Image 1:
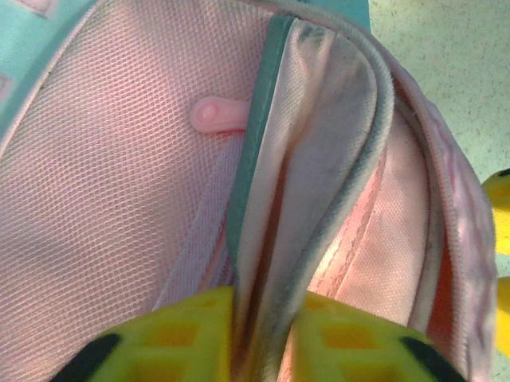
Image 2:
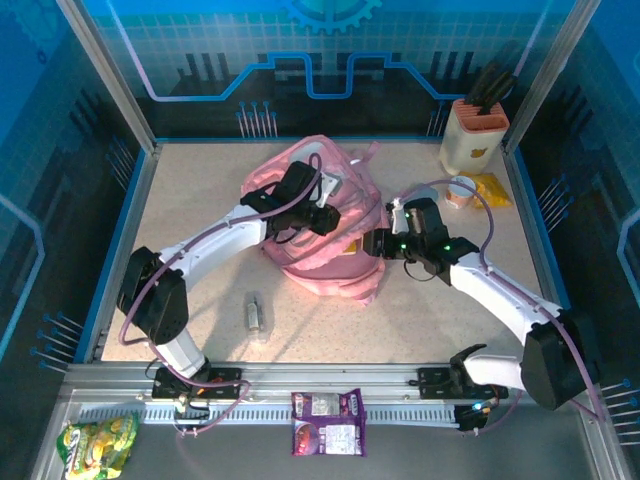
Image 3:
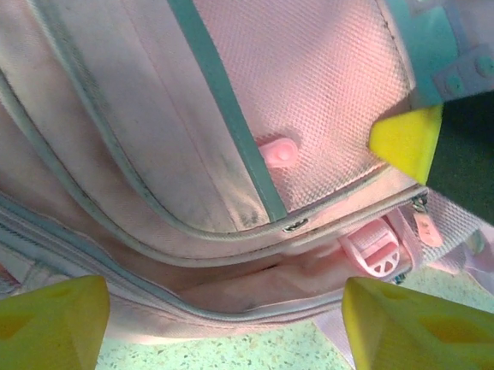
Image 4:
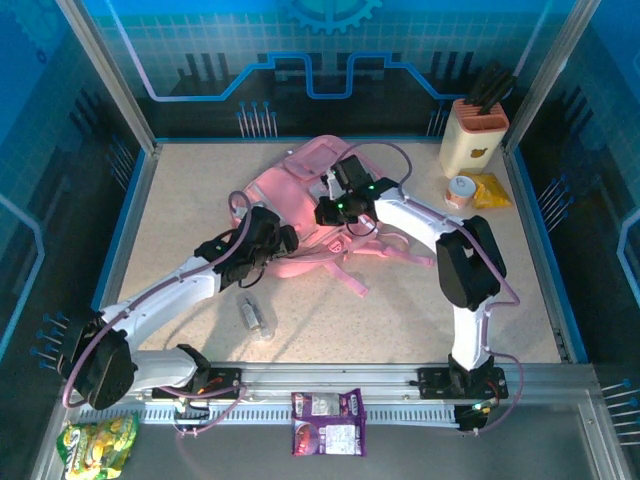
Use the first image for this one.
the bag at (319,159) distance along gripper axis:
17mm
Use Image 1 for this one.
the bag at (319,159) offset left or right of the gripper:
Right by 17mm
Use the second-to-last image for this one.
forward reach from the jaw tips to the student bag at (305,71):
96mm
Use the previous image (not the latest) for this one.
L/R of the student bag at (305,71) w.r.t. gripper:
Right
